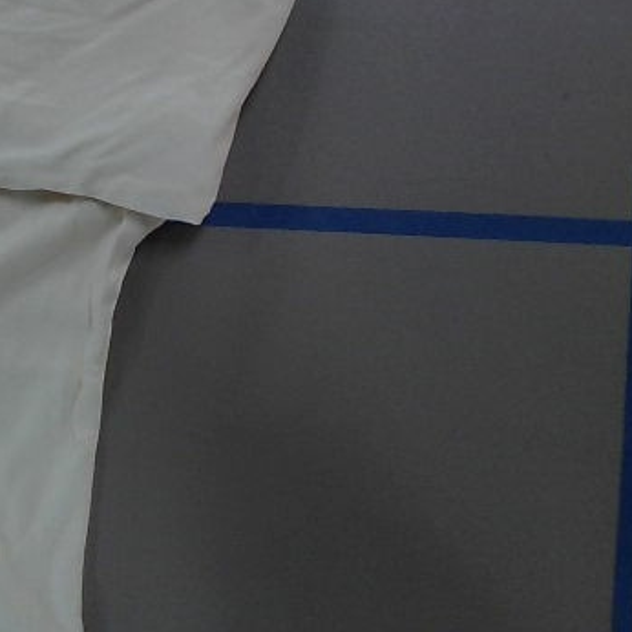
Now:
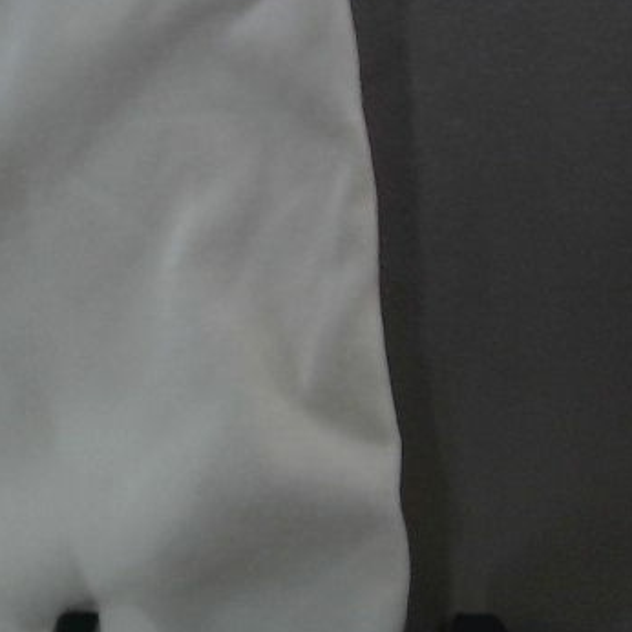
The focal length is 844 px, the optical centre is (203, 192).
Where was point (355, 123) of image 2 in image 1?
out of view
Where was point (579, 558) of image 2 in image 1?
out of view
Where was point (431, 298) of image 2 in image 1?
out of view
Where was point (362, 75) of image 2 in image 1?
out of view
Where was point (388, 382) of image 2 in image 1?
out of view
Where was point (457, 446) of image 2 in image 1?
out of view
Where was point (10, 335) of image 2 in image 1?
out of view
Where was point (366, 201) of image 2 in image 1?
out of view
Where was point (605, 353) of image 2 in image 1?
out of view
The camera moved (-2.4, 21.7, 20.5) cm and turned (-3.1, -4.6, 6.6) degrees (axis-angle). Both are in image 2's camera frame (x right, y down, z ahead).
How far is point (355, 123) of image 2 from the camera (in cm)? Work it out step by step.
Same point in image 1: out of view, so can't triangulate
Estimated depth ≈ 14.0 cm
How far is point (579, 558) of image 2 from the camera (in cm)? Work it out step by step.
Same point in image 1: out of view, so can't triangulate
Estimated depth ≈ 14.4 cm
